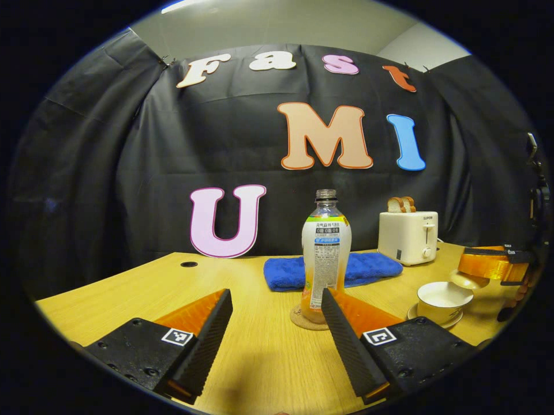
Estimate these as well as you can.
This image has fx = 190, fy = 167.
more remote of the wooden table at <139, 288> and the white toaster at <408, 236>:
The white toaster
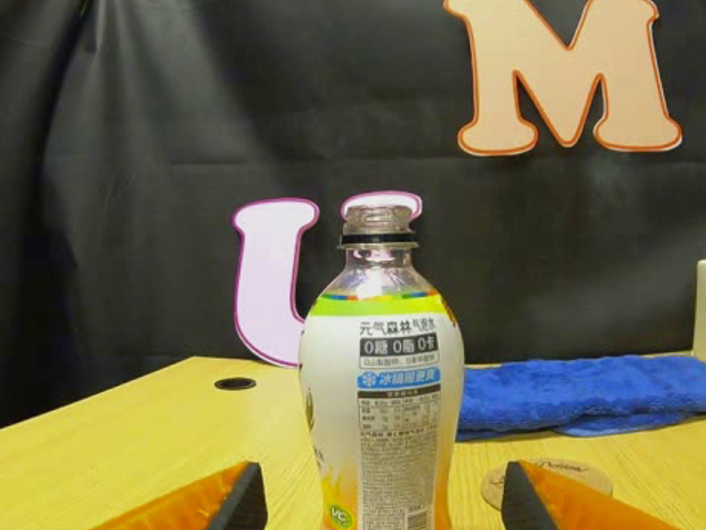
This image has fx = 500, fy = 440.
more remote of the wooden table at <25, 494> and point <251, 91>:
Point <251, 91>
